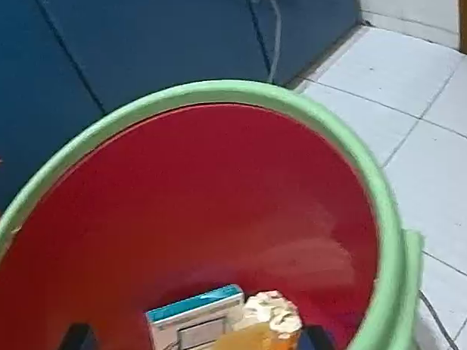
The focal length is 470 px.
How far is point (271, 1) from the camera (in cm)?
91.5
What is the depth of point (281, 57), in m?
1.010
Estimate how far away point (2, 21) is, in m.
0.591
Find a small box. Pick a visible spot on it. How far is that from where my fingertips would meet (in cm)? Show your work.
Where the fingertips would meet: pixel (204, 344), depth ≈ 12.9 cm
Small box: pixel (193, 323), depth ≈ 41.9 cm
Forward = object depth - fingertip depth = 41.9 - 12.9 = 29.0 cm
Right of the fingertips ≈ -0.7 cm
Down from the fingertips ≈ 6.2 cm
Total distance = √(forward² + right² + down²) = √(29.0² + (-0.7)² + 6.2²) = 29.7 cm
